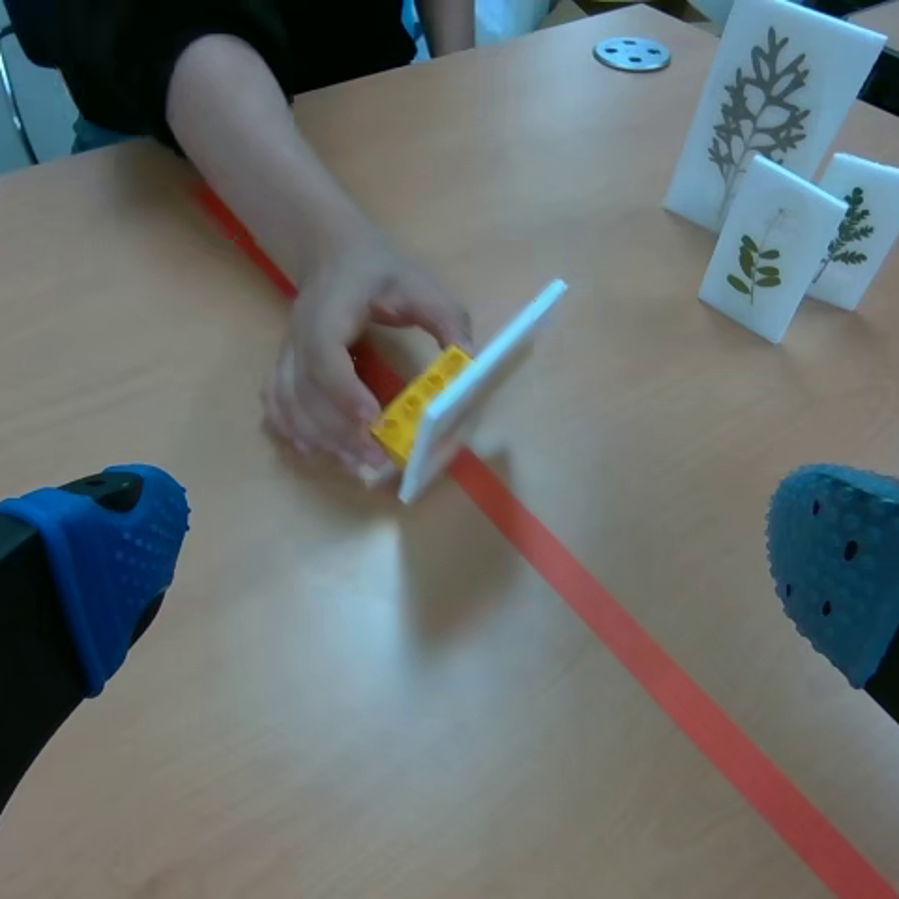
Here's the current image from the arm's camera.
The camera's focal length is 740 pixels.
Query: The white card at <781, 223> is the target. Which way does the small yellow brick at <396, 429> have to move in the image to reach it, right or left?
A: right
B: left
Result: A
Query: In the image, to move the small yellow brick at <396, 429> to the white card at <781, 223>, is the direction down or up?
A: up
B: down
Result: A
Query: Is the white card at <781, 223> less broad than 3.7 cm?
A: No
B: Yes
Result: A
